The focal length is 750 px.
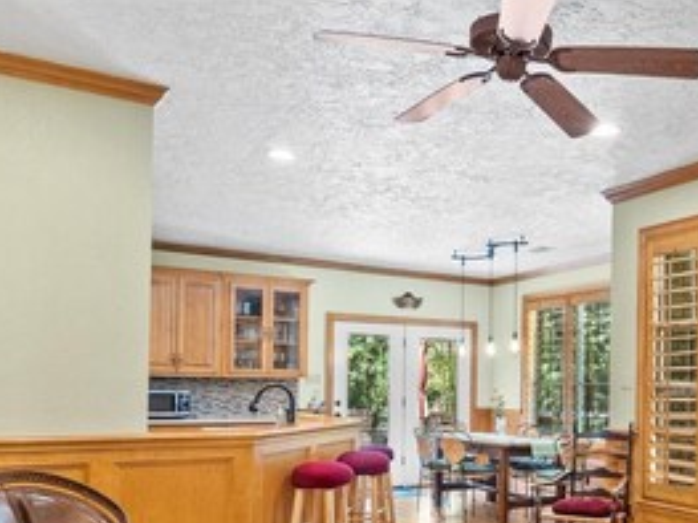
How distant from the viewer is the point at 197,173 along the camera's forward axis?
5.75m

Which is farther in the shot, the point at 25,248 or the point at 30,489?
the point at 25,248

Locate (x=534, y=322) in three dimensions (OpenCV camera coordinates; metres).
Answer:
(2.25, 0.73, 8.92)

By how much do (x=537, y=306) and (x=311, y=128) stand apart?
16.6 ft

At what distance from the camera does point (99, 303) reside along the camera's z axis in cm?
409

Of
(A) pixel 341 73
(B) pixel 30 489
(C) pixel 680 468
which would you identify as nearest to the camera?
(B) pixel 30 489

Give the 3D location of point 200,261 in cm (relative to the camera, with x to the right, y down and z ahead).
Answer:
(-143, 6, 845)

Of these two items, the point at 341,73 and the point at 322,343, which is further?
the point at 322,343

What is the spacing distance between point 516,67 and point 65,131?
240 centimetres

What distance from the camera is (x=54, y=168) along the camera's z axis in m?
4.12

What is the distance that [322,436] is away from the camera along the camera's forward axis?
16.3ft

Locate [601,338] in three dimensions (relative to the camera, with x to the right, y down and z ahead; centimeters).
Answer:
(274, 83, 786)

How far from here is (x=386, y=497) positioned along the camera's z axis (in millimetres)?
5042

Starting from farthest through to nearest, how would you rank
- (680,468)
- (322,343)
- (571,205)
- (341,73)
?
1. (322,343)
2. (571,205)
3. (680,468)
4. (341,73)

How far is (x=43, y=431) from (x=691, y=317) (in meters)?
3.71

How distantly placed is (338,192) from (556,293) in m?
3.60

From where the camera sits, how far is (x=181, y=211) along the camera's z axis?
22.6ft

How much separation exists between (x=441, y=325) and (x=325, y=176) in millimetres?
4443

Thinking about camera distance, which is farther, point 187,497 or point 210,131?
point 210,131

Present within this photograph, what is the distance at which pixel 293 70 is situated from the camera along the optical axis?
12.5 ft

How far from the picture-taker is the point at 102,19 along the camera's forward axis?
3.54 meters

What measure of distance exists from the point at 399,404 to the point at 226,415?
6.85 feet

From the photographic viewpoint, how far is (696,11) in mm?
2847
